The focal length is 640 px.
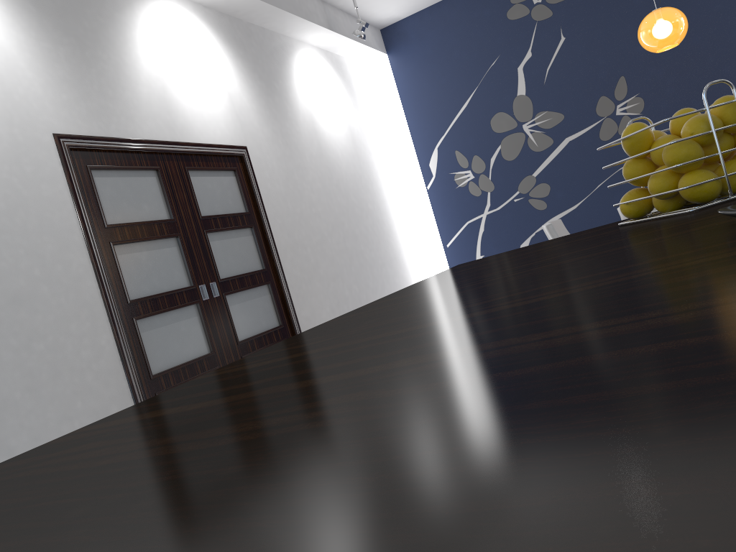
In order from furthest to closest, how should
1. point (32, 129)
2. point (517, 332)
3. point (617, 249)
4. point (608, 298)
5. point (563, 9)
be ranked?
point (563, 9)
point (32, 129)
point (617, 249)
point (608, 298)
point (517, 332)

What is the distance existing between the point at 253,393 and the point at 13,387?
294 centimetres

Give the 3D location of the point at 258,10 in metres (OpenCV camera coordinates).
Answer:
(-0.92, -2.23, 5.35)

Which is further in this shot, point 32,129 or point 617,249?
point 32,129

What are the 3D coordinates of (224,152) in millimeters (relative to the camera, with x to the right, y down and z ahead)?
(-1065, -921, 4733)

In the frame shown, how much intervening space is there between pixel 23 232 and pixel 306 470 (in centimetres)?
338

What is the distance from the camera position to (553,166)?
22.6 feet

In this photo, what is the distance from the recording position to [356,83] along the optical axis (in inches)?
286

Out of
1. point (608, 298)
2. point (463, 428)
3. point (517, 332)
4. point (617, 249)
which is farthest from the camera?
point (617, 249)

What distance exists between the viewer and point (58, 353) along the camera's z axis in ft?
10.3

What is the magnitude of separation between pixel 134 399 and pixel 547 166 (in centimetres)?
508

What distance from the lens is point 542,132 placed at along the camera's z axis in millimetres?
6896

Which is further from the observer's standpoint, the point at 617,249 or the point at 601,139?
the point at 601,139

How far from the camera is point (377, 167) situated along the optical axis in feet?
23.6

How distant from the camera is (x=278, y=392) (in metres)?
0.41

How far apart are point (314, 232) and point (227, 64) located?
155 centimetres

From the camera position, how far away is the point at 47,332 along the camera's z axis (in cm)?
312

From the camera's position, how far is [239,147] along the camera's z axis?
194 inches

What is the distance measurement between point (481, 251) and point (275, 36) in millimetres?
3258

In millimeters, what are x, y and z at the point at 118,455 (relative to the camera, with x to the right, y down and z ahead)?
(-137, 99, 350)

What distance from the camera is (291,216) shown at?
5.34 metres

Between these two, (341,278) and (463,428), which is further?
(341,278)

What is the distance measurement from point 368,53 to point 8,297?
209 inches
